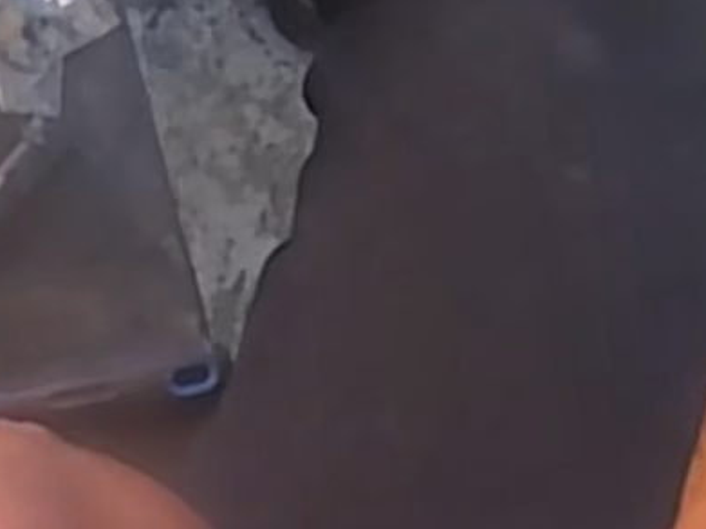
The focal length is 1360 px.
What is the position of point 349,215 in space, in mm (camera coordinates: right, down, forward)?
(-2, -16, 467)

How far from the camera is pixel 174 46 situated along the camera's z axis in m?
0.970

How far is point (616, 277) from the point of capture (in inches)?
16.84

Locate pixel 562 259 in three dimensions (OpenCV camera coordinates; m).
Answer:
(0.062, -0.001, 0.423)

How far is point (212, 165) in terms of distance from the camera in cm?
97.8

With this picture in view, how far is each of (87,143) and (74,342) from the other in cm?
7.0

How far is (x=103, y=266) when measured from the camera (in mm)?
473

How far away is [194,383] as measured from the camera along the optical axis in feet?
1.512

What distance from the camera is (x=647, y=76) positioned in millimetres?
463

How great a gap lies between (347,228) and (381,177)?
2.2cm

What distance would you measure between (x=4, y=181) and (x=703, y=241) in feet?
0.752

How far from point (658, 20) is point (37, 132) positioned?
213 mm

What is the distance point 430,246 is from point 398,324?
2.7 cm

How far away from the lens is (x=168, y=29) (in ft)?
3.176

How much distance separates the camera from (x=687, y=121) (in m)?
0.470

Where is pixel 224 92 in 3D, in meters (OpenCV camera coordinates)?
(-0.093, -0.122, 0.981)

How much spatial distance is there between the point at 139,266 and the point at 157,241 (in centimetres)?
1.1

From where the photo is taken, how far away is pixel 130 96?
478 mm
